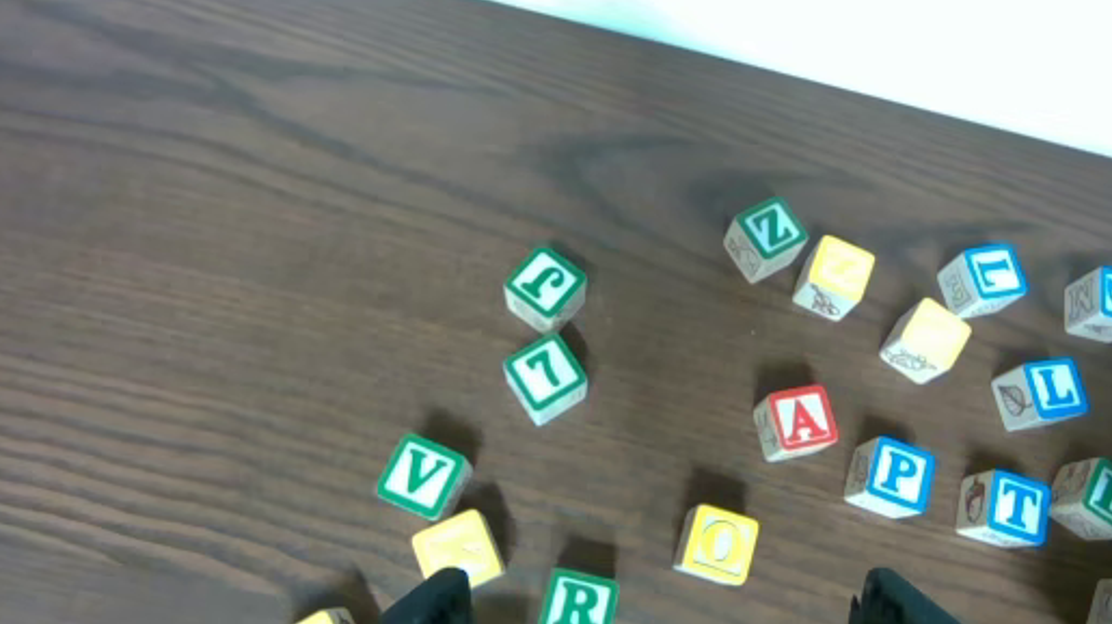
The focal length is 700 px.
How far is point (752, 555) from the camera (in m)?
0.346
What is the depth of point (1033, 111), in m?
0.433
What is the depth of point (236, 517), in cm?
32.1
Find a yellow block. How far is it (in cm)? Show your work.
Position in the image: (454, 545)
Edges: (422, 571), (492, 538)
Span in the image = sqrt((492 - 422)^2 + (571 - 538)^2) = 77 px
Real span: about 3.2 cm
Distance = focal length * real span / span in the image = 700 * 3.2 / 77 = 29.1 cm
